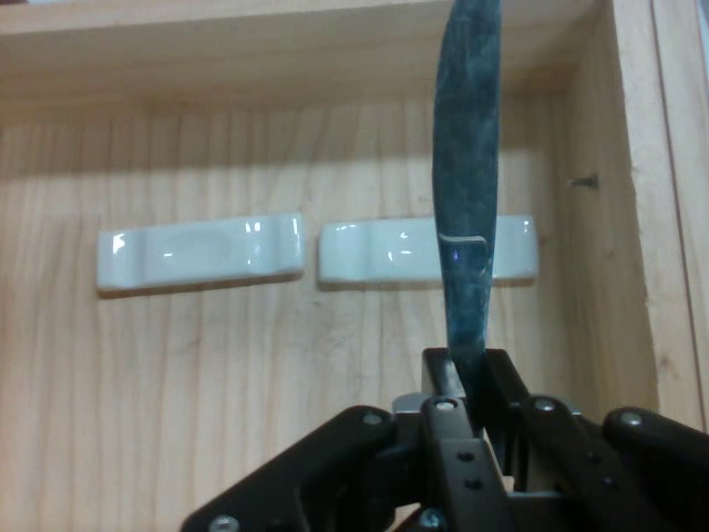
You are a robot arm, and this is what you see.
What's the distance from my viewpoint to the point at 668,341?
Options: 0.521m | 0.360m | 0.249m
0.249m
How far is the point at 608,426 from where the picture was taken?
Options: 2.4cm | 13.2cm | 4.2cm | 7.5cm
13.2cm
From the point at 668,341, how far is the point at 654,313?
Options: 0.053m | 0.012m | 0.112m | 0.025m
0.012m
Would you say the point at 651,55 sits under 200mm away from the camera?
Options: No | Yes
No
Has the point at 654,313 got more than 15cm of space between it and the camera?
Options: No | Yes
Yes
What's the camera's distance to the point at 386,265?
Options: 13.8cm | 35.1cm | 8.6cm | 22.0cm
35.1cm
